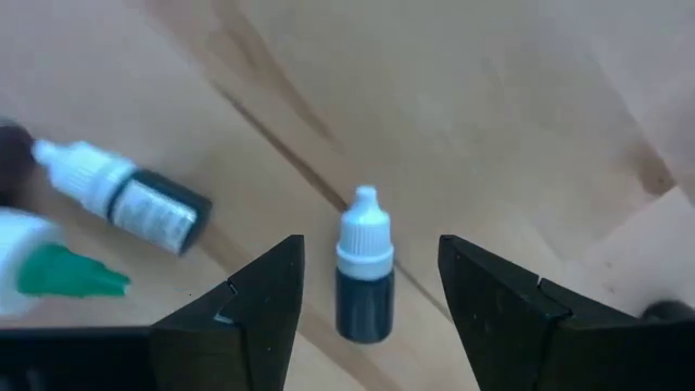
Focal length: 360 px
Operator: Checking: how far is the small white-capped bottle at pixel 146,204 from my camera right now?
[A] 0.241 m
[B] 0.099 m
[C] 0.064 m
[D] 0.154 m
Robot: [B]
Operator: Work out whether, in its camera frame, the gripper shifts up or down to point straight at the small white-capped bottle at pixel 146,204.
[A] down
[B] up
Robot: [B]
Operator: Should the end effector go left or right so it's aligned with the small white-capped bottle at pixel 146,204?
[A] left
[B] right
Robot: [A]
